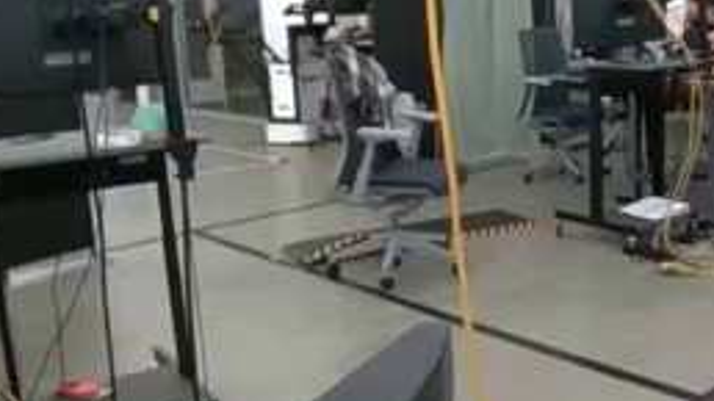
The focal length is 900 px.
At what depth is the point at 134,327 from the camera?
3.958 metres

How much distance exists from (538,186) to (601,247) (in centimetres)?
139.8

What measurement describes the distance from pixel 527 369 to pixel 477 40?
339.2cm

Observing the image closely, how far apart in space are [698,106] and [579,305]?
1.730 m

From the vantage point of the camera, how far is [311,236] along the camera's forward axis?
531.0 centimetres

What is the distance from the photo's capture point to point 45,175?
109.14 inches

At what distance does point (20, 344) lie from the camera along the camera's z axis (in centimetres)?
353.4

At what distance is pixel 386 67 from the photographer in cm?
519.6

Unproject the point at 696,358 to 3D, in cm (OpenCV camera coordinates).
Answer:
(132.4, 62.0, 333.5)

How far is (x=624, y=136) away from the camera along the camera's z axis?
5.534m

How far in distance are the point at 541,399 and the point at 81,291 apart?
6.831ft

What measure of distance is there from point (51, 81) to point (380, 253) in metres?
2.511

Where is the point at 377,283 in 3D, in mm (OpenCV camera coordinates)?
(122, 414, 4530)

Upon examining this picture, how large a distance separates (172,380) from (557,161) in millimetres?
4064

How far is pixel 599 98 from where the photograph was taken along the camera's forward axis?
4906 millimetres

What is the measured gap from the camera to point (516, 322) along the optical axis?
3897mm

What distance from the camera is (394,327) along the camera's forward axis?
154.25 inches

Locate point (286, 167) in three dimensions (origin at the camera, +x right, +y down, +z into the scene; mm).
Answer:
(-483, -246, 6798)
